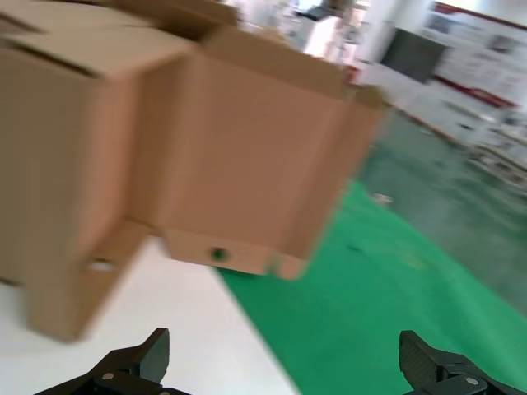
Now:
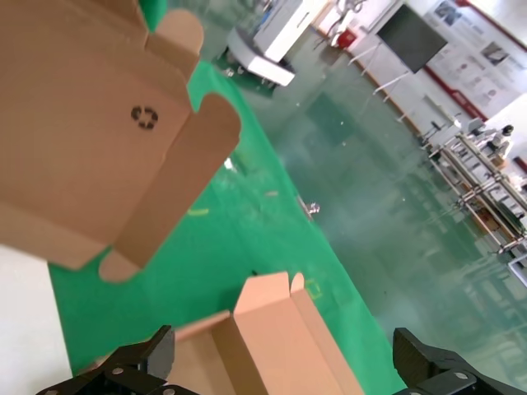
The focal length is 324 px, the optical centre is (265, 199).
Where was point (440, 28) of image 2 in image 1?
[439, 38]
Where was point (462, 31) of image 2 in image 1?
[461, 34]
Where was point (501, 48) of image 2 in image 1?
[506, 38]
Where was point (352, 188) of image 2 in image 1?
[401, 203]
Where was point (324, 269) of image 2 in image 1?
[413, 244]
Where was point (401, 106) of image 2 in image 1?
[425, 119]
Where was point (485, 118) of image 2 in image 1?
[512, 105]
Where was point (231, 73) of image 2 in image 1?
hidden
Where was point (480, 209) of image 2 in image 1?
out of view
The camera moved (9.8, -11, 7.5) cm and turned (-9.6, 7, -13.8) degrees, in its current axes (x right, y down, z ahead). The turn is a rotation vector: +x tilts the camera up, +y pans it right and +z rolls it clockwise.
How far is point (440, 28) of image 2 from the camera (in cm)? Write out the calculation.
Same point in image 1: (439, 38)
Lens distortion: small
Corrected for the turn = (439, 38) rotated by (9.6, -7, 13.8) degrees = (444, 23)
Parallax in y = 23 - 28 = -5 px, too small to triangulate
Estimated depth ≈ 554.6 cm
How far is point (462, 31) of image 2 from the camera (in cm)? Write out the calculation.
Same point in image 1: (461, 34)
Lens distortion: small
Corrected for the turn = (461, 34) rotated by (9.6, -7, 13.8) degrees = (465, 25)
Parallax in y = 25 - 31 = -6 px, too small to triangulate
Estimated depth ≈ 538.4 cm
